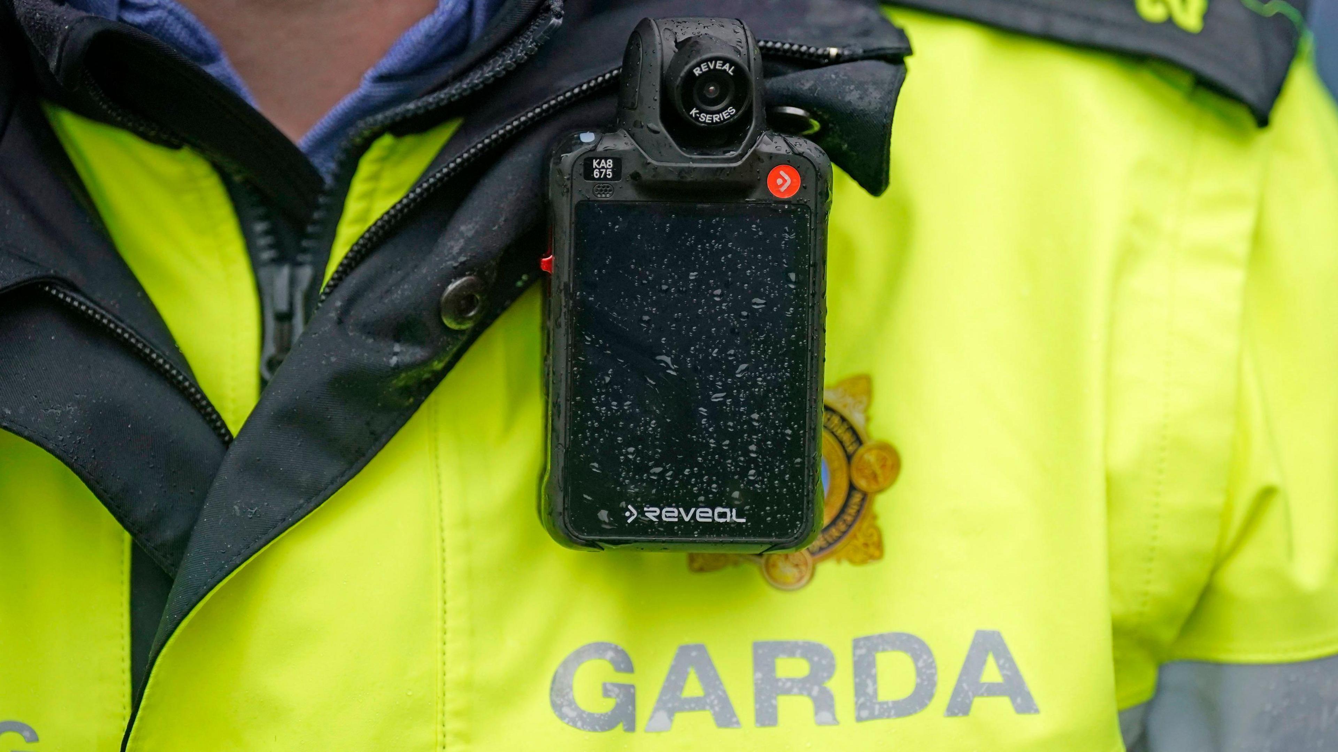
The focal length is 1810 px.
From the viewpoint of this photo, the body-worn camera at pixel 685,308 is 37 centimetres away.
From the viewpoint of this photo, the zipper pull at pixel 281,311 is 41 centimetres away.
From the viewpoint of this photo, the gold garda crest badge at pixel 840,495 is 40 centimetres away.
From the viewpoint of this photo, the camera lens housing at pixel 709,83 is 36 centimetres away.
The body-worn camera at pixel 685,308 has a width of 6 centimetres.
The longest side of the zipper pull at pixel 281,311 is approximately 3 centimetres.
